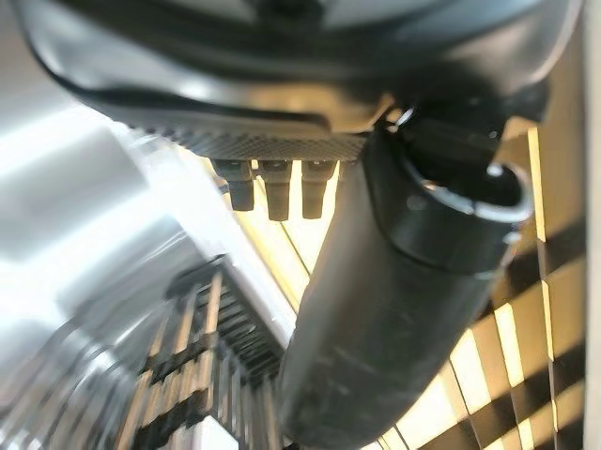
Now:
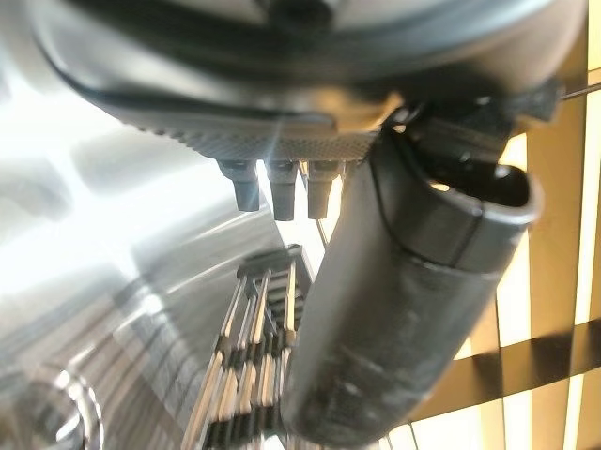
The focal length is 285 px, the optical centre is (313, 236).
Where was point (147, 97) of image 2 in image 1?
on the gripper
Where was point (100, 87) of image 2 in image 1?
on the gripper
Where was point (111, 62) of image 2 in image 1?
on the gripper
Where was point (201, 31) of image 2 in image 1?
on the gripper
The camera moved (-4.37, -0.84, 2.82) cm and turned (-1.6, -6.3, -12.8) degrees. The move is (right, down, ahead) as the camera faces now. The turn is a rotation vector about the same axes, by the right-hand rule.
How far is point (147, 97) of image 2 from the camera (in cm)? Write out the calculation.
Match in image 1: it moves with the camera, so can't triangulate
Estimated depth ≈ 5.6 cm
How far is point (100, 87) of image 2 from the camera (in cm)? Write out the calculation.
Match in image 1: it moves with the camera, so can't triangulate
Estimated depth ≈ 5.3 cm
